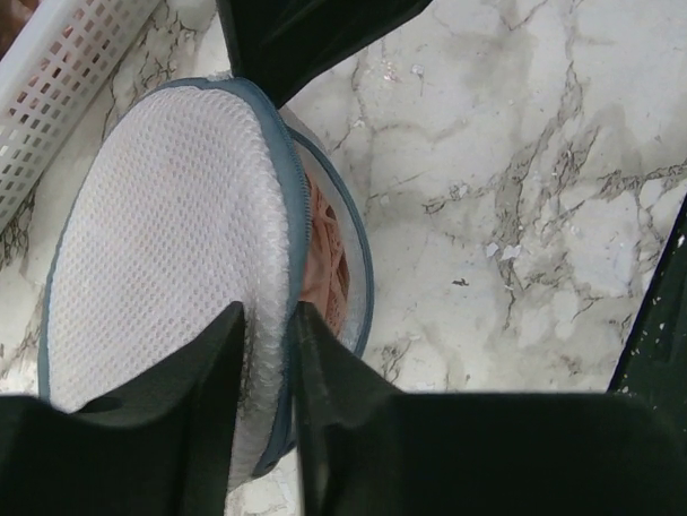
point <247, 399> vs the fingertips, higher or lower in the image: lower
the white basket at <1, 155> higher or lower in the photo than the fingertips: higher
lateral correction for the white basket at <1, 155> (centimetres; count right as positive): -15.3
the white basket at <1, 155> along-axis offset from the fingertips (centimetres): 13.4
